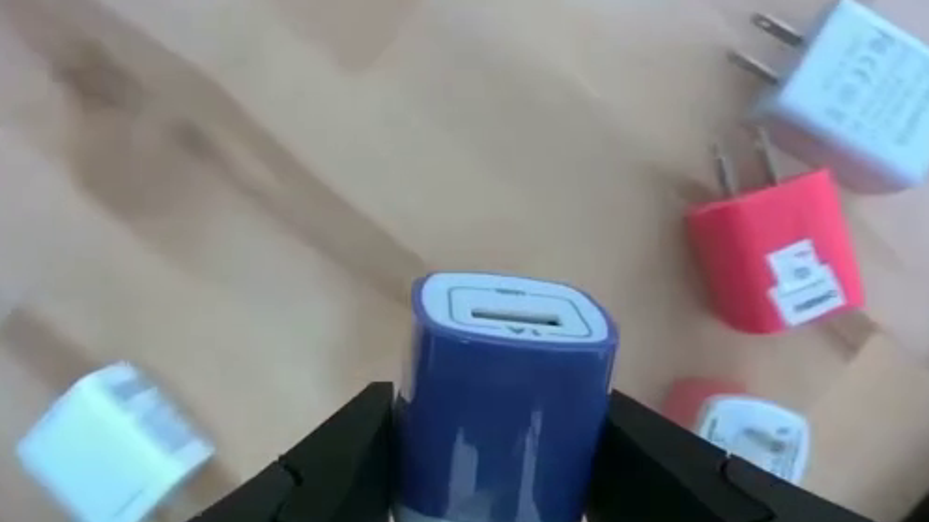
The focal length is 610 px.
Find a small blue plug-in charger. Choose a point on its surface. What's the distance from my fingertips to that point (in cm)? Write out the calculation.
Where the fingertips would meet: pixel (496, 414), depth: about 10.9 cm
Small blue plug-in charger: pixel (509, 412), depth: about 8.1 cm
Forward = object depth - fingertip depth = 8.1 - 10.9 = -2.8 cm
Right of the fingertips: about -0.1 cm
Down from the fingertips: about -0.5 cm
Distance = sqrt(forward^2 + right^2 + down^2) = sqrt((-2.8)^2 + (-0.1)^2 + (-0.5)^2) = 2.8 cm
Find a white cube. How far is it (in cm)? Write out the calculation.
Location: (114, 444)
Edge pixels: (63, 396), (162, 500)
Size in pixels = sqrt((162 - 63)^2 + (500 - 396)^2) = 144 px
Actual size: about 4.5 cm
Distance from the camera = focal length * actual size / size in pixels = 610 * 4.5 / 144 = 19.1 cm
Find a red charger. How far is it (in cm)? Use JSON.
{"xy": [772, 249], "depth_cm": 16.4}
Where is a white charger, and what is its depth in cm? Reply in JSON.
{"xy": [871, 90], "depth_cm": 16.8}
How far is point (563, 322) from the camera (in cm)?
8.7
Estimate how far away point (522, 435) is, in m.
0.082
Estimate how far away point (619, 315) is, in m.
0.201
